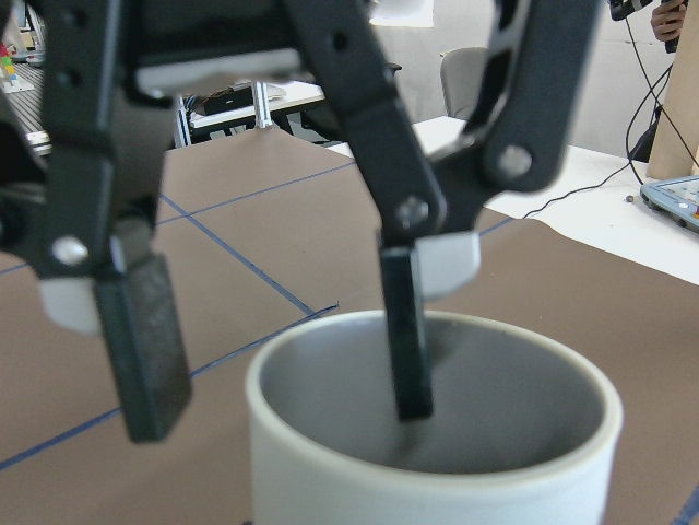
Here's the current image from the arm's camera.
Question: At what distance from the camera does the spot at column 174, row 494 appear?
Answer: ~417 millimeters

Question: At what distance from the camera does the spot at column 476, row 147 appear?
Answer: ~100 millimeters

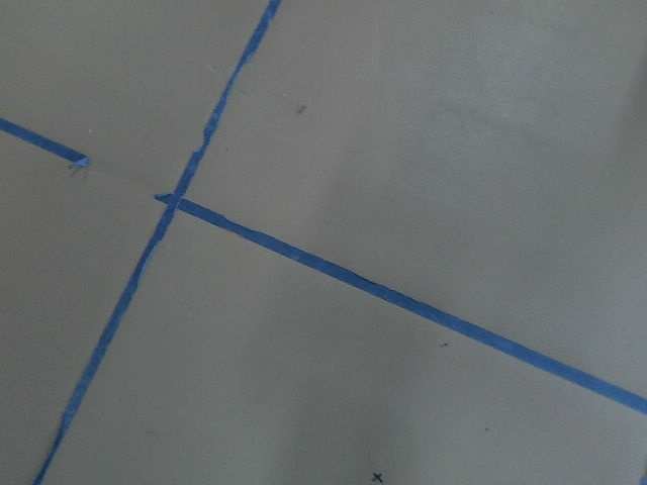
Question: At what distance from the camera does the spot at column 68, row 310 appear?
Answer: ~382 millimeters

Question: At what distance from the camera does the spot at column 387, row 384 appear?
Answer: ~344 millimeters

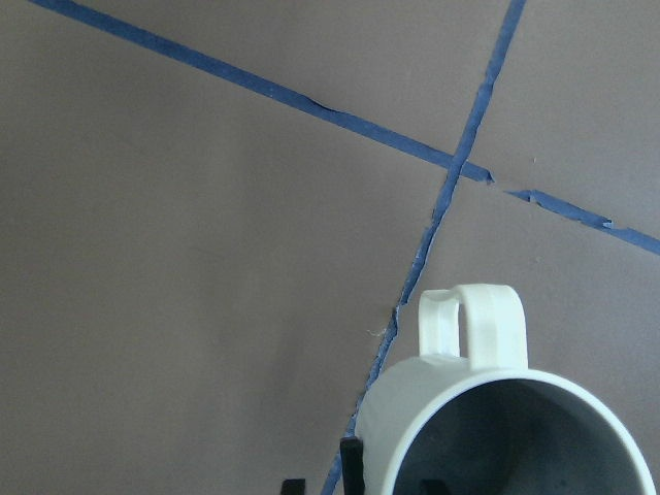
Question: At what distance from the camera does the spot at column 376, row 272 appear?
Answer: ~333 millimeters

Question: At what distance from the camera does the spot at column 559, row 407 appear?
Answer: ~190 millimeters

